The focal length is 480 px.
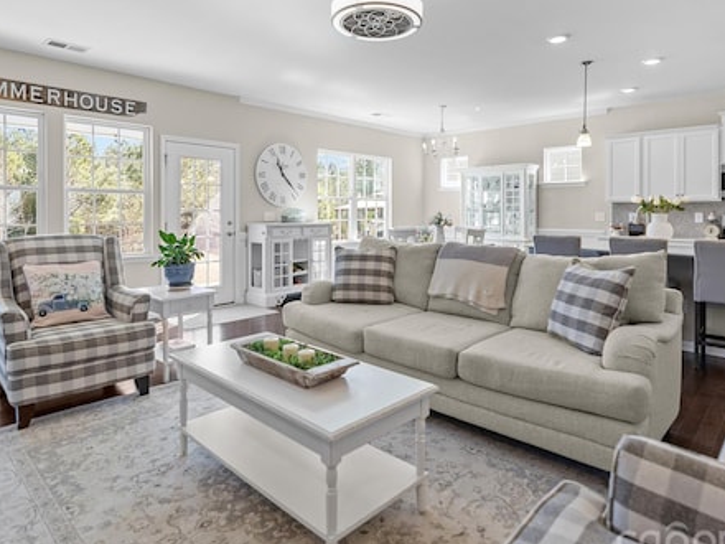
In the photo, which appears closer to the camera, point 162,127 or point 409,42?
point 409,42

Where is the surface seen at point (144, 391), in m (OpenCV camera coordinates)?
(-1.39, 0.76, 3.18)

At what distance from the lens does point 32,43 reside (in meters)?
4.09

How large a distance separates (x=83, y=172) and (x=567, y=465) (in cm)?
491

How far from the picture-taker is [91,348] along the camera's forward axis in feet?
9.61

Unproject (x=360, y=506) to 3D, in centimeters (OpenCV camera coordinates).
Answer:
(0, 83, 174)

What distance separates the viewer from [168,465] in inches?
91.8

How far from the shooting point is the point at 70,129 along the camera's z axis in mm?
4725

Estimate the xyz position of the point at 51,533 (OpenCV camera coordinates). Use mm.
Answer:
(-1153, 969, 1884)

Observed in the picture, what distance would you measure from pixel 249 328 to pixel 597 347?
3.39 m

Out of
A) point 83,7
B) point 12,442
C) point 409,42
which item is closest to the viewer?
point 12,442

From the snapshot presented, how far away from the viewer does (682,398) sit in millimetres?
3049

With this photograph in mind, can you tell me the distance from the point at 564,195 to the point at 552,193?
18 centimetres

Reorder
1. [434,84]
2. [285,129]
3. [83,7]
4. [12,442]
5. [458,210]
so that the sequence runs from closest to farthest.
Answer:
[12,442] → [83,7] → [434,84] → [285,129] → [458,210]

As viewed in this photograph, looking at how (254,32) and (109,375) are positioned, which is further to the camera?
(254,32)

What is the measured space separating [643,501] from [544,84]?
5.08m

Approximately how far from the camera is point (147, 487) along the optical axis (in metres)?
2.16

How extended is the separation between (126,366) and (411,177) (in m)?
6.25

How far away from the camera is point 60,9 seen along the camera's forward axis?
3415 mm

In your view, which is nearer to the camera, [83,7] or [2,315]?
[2,315]

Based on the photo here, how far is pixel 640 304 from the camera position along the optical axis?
98.6 inches

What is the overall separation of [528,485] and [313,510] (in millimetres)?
977

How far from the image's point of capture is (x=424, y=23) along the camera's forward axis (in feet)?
11.8
